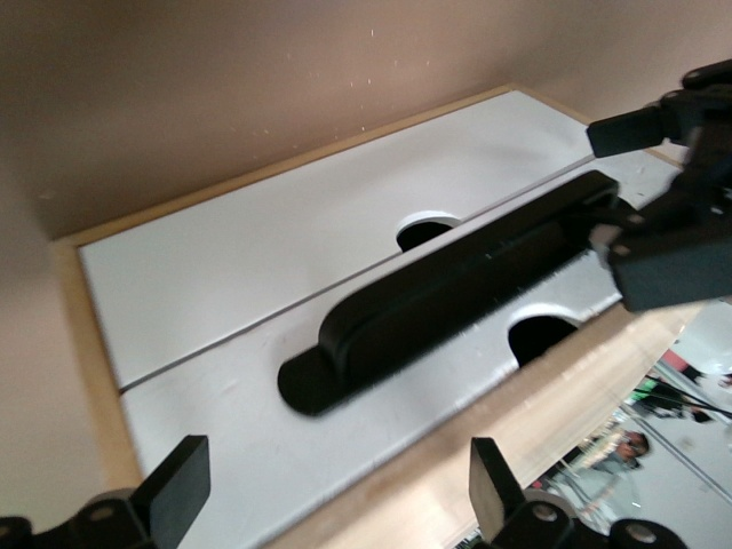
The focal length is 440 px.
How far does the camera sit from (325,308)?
0.702 ft

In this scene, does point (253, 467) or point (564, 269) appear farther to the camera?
point (564, 269)

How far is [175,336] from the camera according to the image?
20.1 centimetres

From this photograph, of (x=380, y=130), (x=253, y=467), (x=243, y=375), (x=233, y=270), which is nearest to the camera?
(x=253, y=467)

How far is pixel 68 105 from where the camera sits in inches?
7.77

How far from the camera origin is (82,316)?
0.20 m

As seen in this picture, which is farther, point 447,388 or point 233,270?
point 233,270

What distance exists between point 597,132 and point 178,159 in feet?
0.81

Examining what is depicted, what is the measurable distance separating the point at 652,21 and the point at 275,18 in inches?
14.96

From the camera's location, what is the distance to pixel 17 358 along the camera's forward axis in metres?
0.26

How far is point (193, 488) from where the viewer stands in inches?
5.39

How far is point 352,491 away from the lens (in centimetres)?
16.2

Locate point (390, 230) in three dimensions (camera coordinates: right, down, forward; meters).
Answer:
(0.012, -0.028, 0.251)

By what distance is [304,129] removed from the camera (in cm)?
27.6

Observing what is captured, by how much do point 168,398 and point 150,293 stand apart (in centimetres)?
5.9

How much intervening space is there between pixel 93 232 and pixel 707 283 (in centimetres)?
28.5

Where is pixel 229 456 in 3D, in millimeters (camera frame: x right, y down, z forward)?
(-54, 68, 169)

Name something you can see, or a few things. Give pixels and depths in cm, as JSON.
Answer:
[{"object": "panel", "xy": [228, 411], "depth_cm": 18.0}, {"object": "handle", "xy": [458, 286], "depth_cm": 20.2}]
